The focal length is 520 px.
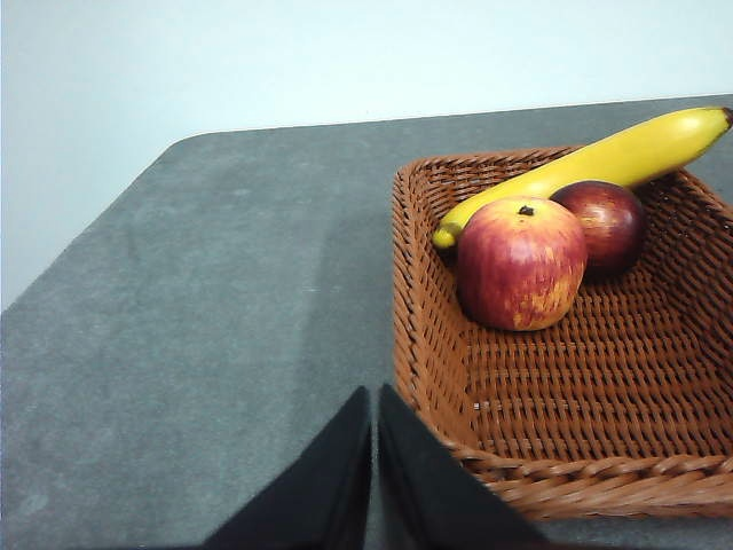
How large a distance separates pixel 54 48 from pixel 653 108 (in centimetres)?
75.2

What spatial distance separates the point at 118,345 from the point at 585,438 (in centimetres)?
27.8

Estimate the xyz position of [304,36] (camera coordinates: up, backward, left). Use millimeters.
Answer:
(293, -639, 87)

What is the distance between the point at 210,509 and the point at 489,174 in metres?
0.290

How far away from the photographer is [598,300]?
0.324 metres

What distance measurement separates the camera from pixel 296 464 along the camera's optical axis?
3.40 inches

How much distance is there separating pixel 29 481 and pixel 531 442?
240 mm

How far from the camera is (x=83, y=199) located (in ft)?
2.455

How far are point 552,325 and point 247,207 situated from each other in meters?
0.309

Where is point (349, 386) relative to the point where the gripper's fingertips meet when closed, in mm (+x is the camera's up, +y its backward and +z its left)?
(-32, -163, 15)

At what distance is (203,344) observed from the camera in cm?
32.8

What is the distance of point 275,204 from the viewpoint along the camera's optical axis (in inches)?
19.58

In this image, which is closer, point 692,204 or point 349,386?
point 349,386

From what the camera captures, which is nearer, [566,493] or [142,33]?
[566,493]

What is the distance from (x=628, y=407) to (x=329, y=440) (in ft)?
0.681

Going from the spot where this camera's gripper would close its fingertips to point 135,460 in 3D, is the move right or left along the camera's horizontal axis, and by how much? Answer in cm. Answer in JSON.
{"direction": "left", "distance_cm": 11.9}

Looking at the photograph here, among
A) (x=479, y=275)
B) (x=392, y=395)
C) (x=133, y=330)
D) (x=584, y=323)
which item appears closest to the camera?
(x=392, y=395)

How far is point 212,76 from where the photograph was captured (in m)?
0.665

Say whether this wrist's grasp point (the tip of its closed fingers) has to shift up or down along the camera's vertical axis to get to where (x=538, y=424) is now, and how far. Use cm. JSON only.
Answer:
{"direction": "down", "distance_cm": 4.1}

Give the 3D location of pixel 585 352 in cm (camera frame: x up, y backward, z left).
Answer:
(-4.2, -28.6, -11.5)

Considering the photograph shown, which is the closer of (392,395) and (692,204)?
(392,395)

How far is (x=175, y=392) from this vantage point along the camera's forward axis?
0.964 feet

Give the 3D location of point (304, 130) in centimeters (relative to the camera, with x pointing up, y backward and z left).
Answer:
(19.9, -70.9, 9.7)

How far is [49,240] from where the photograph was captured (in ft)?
2.560

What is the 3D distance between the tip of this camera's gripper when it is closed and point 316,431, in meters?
0.151

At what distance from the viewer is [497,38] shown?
634 millimetres

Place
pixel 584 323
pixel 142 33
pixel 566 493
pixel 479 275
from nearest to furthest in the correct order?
pixel 566 493 < pixel 479 275 < pixel 584 323 < pixel 142 33
